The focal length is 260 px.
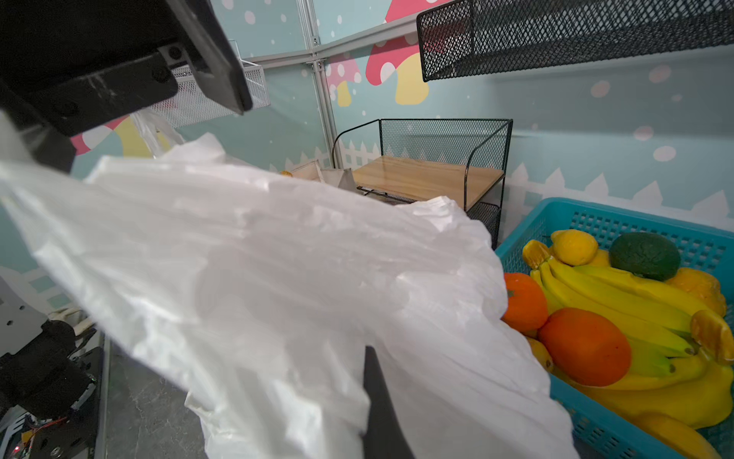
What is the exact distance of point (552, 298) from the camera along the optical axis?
0.376 meters

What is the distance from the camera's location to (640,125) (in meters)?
0.370

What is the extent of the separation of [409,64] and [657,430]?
2.182ft

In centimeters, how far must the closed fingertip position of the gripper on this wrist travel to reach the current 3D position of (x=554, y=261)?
41.4

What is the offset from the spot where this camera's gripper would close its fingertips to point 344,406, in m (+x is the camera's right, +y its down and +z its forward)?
(-0.003, -0.006, -0.028)

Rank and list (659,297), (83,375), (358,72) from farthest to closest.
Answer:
(358,72)
(83,375)
(659,297)

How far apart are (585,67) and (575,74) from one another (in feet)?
0.045

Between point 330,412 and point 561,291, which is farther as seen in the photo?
point 561,291

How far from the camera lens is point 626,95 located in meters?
0.369

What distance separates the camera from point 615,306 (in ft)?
1.099

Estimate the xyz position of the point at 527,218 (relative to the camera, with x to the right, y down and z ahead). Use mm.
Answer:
(287, -1, 440)

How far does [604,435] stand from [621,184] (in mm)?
364

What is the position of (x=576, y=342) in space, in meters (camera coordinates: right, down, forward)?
(0.230, 0.123, 0.273)

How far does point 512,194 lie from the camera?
54.7 cm

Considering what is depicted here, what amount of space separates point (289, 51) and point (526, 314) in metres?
0.854

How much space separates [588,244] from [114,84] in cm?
54.4

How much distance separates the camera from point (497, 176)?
0.451m

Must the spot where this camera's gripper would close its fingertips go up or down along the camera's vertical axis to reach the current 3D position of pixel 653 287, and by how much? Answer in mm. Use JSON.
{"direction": "down", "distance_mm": 33}

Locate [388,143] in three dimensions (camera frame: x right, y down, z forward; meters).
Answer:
(0.082, -0.212, 0.762)

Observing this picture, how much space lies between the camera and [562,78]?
41.5 cm

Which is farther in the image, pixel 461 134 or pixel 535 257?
pixel 461 134

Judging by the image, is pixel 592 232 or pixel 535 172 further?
pixel 535 172

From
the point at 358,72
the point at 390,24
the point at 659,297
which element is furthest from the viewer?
the point at 358,72

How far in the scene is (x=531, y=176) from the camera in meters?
0.506

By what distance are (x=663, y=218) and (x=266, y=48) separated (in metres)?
0.924

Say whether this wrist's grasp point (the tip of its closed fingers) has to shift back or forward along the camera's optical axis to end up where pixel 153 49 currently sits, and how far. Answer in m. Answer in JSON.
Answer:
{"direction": "forward", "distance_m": 0.020}

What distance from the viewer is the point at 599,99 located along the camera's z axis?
0.392 metres
